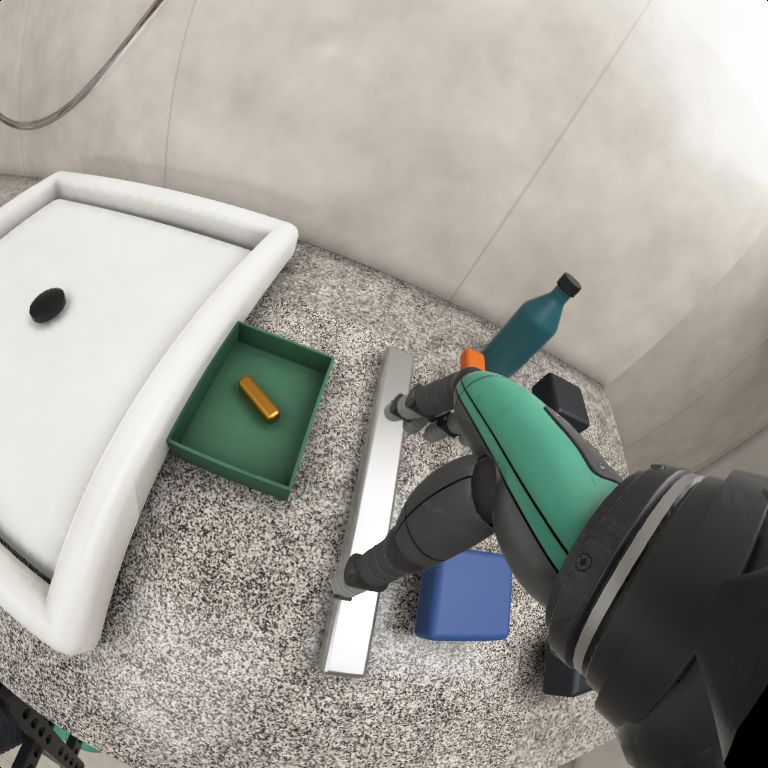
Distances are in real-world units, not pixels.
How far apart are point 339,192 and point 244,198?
0.570 ft

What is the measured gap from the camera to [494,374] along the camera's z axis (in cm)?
13.0

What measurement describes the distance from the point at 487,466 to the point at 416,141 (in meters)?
0.464

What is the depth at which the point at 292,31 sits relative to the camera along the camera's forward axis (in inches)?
9.74

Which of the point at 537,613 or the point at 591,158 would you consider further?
the point at 591,158

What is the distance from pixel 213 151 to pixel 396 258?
37.8 cm

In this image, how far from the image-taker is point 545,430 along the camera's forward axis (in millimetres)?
89

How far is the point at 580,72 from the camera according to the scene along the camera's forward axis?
0.773ft

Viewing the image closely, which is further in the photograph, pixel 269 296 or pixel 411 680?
pixel 269 296

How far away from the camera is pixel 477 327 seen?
57.5 cm

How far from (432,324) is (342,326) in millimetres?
160

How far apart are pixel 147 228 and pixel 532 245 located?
2.063ft

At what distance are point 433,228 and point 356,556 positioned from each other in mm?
483

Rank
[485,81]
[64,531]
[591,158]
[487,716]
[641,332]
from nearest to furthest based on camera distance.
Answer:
[64,531] < [487,716] < [485,81] < [591,158] < [641,332]

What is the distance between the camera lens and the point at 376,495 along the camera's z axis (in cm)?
29.9

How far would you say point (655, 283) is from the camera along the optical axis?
44.6 cm

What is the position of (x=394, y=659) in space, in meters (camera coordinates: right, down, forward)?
(0.010, 0.254, 0.226)

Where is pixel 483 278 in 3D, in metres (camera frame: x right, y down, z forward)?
(0.174, -0.184, 0.532)

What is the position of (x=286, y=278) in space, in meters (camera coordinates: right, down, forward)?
(-0.147, -0.159, 0.460)

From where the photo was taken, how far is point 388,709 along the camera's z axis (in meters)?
0.192

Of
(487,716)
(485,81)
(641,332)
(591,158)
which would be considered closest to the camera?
(487,716)

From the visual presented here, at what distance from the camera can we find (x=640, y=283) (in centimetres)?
45.7

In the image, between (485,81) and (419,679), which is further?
(485,81)
